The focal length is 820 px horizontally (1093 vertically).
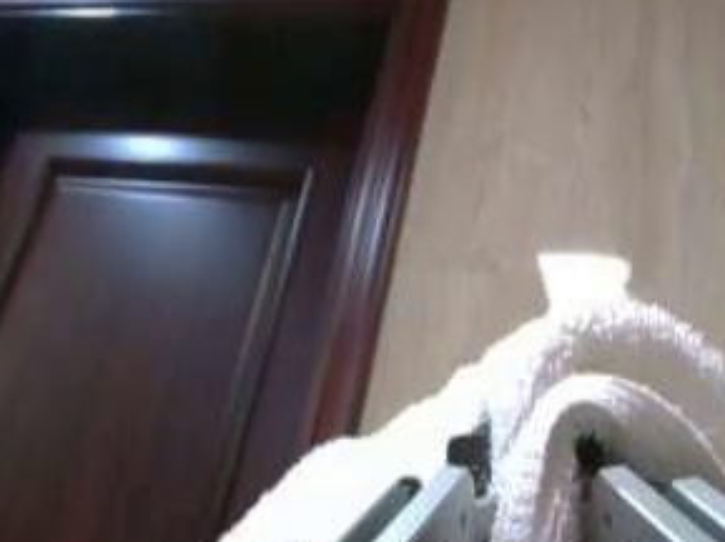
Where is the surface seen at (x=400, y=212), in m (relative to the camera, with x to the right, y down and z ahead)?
(0.044, -0.050, 0.908)

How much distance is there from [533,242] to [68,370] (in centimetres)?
61.8

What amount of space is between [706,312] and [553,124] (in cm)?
24.3

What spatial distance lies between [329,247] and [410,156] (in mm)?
168

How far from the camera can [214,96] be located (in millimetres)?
1205

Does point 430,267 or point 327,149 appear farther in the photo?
point 327,149

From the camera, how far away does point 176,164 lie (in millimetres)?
1194

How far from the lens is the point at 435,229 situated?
2.923ft

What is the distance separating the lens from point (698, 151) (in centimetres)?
82.4

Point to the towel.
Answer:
(635, 380)

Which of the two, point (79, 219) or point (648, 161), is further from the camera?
point (79, 219)

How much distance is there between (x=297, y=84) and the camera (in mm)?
1149

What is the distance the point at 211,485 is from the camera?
0.97 meters

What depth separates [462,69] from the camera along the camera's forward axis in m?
0.97

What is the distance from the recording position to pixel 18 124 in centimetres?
132.2

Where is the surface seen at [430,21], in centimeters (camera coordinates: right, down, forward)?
(8.6, -23.4, 100.2)

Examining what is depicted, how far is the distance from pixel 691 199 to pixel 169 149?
738 millimetres

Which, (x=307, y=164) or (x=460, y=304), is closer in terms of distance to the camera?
(x=460, y=304)
